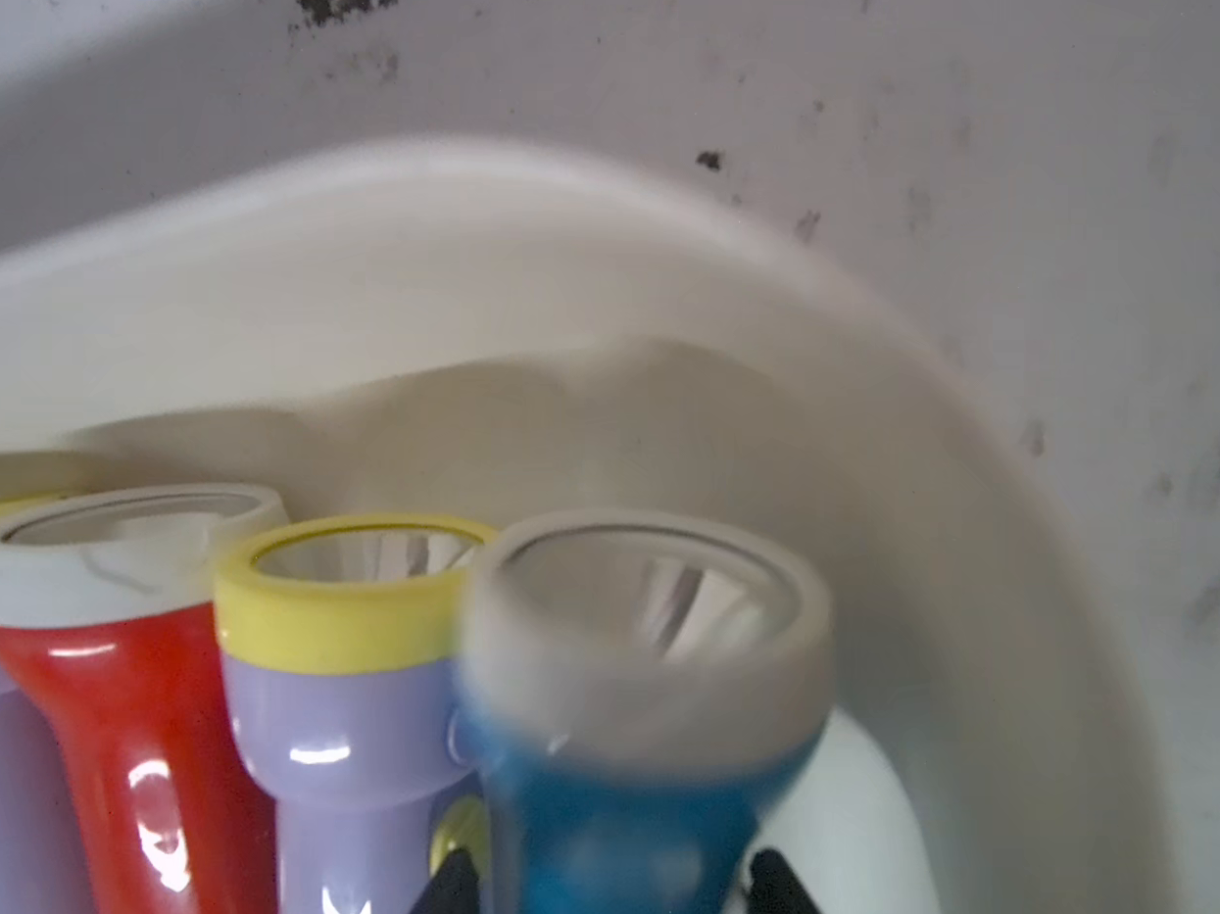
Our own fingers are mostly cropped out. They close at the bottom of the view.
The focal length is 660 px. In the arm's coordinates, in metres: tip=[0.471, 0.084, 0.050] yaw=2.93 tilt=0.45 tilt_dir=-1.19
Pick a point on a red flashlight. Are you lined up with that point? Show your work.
Red flashlight: pixel (90, 573)
Spot straight below the gripper: (660, 769)
Error right in the picture ≈ -0.078 m
Error up in the picture ≈ 0.040 m
Picture right, in the arm's axes = (cos(yaw), sin(yaw)) = (cos(2.93), sin(2.93)) = (-0.978, 0.210)
Picture up, in the arm's axes = (-sin(yaw), cos(yaw)) = (-0.210, -0.978)
Move = error right * picture right + error up * picture up = -0.078 * (-0.978, 0.210) + 0.040 * (-0.210, -0.978) = (0.068, -0.056) m
New position = tip + move = (0.471, 0.084) + (0.068, -0.056) = (0.539, 0.028) m
Length of the move = sqrt(0.068^2 + (-0.056)^2) = 0.088 m
Lined up (within 0.02 m)? 0.088 >= 0.02, so no
